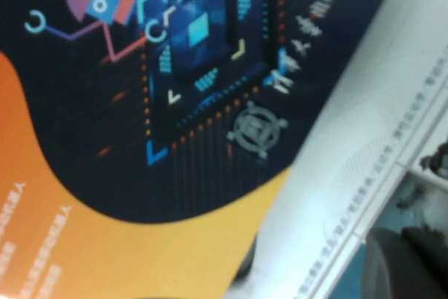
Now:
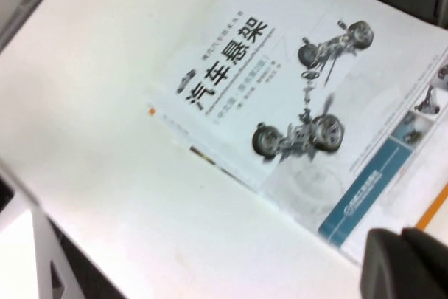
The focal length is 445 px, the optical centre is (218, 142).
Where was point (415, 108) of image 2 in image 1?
[424, 164]
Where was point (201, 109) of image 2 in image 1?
out of view
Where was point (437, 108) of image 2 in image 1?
out of view
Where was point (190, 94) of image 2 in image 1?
out of view
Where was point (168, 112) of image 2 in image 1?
out of view
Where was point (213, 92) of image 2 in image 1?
out of view
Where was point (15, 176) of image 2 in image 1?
out of view
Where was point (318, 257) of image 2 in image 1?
out of view
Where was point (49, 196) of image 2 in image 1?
out of view
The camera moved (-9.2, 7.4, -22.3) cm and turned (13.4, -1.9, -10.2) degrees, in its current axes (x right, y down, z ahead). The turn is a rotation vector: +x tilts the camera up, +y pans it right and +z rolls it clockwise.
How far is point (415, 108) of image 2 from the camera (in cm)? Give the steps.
In image 1: (424, 164)
Lens distortion: small
Without the rotation = (424, 164) rotated by (-13.4, 1.9, 10.2) degrees = (436, 313)
Disparity in y = 313 - 108 = 205 px
Pixels from centre = 313 - 142 = 171 px
Depth = (focal length * move down - pixels from centre * move ahead) / disparity = (445 * 7.4 - 171 * (-22.3)) / 205 = (3293 - (-3813.3)) / 205 = 7106.3 / 205 = 34.7 cm
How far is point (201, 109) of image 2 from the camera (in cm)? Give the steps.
In image 1: out of view, so can't triangulate
Estimated depth ~ 41.3 cm
